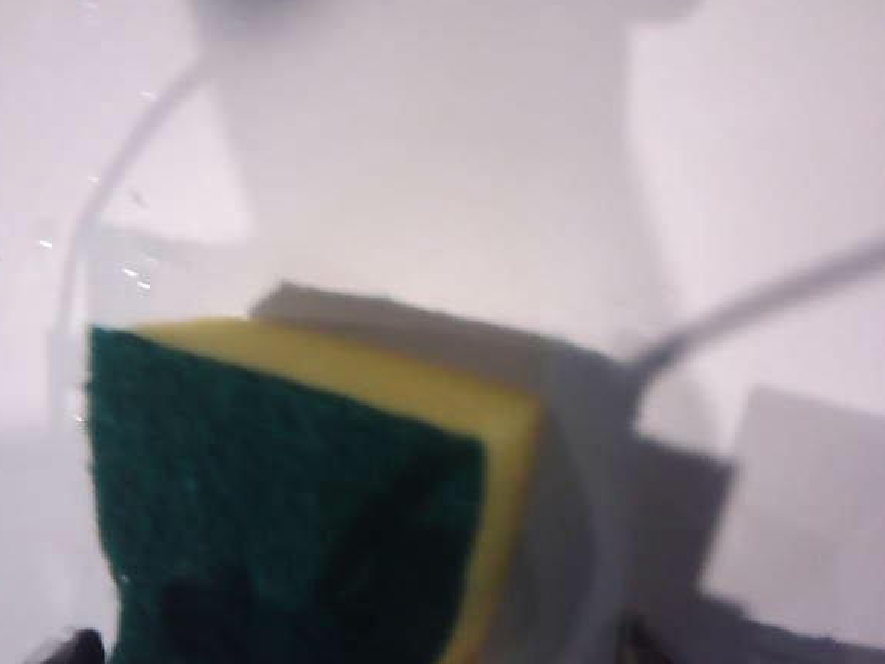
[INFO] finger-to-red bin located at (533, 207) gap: no red bin in view
[INFO] pixel of the sponge: (298, 512)
